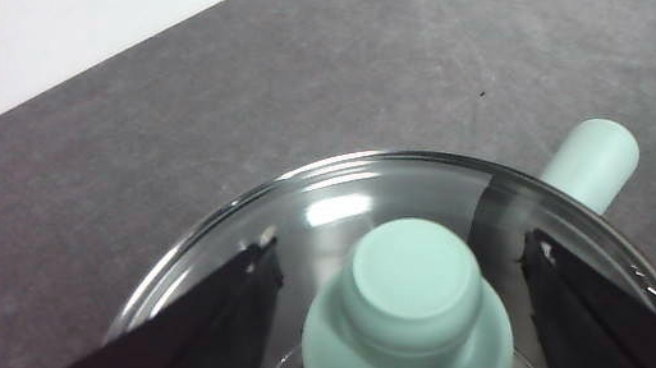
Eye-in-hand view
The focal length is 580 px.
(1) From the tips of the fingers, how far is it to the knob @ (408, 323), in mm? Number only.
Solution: 15
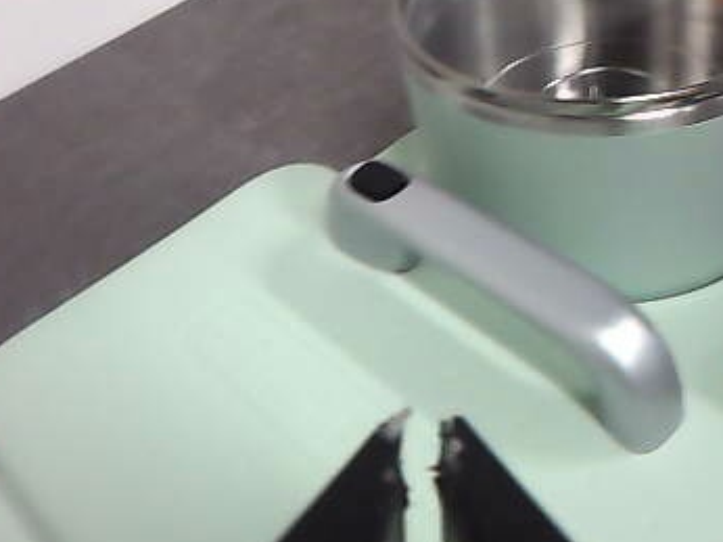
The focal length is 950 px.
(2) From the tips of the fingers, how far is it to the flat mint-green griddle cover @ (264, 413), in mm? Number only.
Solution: 196
